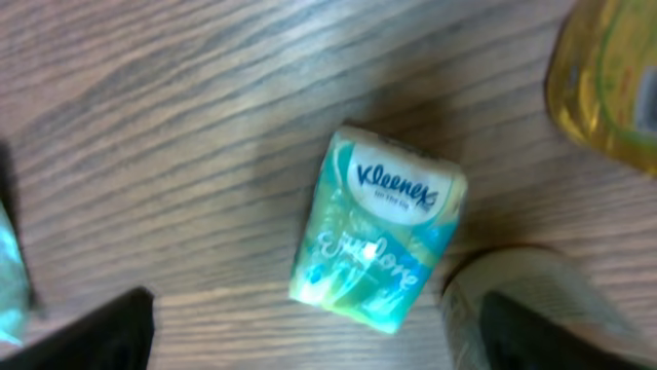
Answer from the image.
Input: If the green packet seen at (388, 190) is to end up where the yellow bottle seen at (608, 29) is now, must it go right or left in the camera view?
A) left B) right
Output: B)
Input: If you crop this photo from the top edge downward, is the green packet seen at (388, 190) the last of the two to be cut away, compared with the yellow bottle seen at (608, 29)?
A) no B) yes
Output: B)
Input: In the image, which direction should the yellow bottle seen at (608, 29) be nudged to increase its distance from the green packet seen at (388, 190), left or right?
A) left B) right
Output: B)
